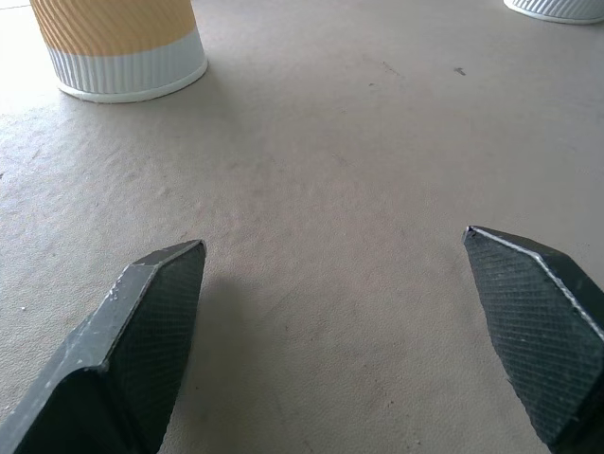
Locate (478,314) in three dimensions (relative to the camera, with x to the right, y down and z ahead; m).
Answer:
(0.048, 0.024, 0.101)

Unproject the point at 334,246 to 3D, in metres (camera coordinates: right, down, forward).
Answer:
(0.010, 0.006, 0.116)

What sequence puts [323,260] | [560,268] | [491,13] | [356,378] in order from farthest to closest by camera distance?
[491,13] > [323,260] > [356,378] > [560,268]

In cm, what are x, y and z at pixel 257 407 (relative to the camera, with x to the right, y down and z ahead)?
(-1.0, 4.1, 8.5)

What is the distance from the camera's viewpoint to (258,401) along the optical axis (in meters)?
0.09

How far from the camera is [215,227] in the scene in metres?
0.12

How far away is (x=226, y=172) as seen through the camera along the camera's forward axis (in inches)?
5.36

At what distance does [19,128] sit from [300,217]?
12.4 centimetres

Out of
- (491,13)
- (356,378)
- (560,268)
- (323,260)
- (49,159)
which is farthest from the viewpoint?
(491,13)

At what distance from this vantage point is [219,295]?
0.340ft

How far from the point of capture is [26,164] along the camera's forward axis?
0.14m

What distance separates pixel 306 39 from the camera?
0.22 metres

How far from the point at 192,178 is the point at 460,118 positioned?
4.73 inches

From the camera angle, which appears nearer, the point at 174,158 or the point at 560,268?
the point at 560,268

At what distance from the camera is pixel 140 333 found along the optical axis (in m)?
0.07

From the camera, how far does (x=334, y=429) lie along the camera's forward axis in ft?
0.27

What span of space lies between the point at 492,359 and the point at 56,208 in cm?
13.7

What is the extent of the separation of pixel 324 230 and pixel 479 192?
0.197 ft

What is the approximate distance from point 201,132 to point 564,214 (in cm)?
13.8

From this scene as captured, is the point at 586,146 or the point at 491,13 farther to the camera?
the point at 491,13

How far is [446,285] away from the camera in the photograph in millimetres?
107

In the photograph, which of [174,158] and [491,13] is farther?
[491,13]

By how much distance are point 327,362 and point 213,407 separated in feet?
0.09
